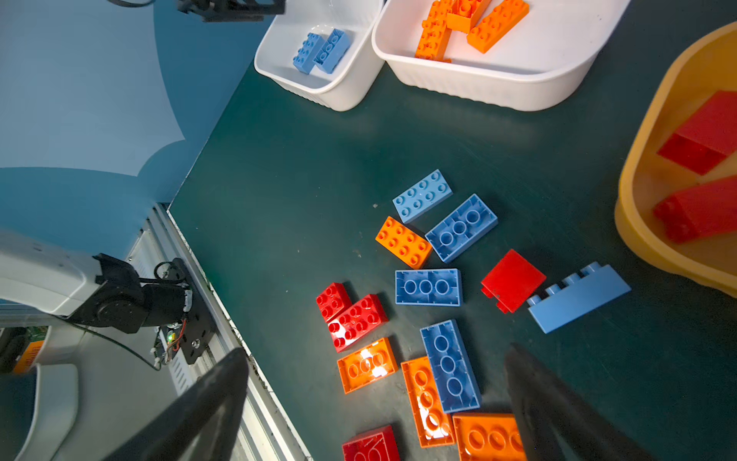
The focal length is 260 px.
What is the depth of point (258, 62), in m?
0.451
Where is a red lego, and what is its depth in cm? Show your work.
Location: (512, 279)
Edge pixels: (496, 298), (529, 263)
Apparent size = sqrt((529 - 496)^2 + (298 - 263)^2) = 48 px
Real size ≈ 3.8 cm
Depth = focal length * real size / apparent size = 260 * 3.8 / 48 = 20.6 cm
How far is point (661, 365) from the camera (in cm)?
18.7
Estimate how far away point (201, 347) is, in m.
0.412
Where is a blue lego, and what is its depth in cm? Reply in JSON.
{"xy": [579, 300], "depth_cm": 19.5}
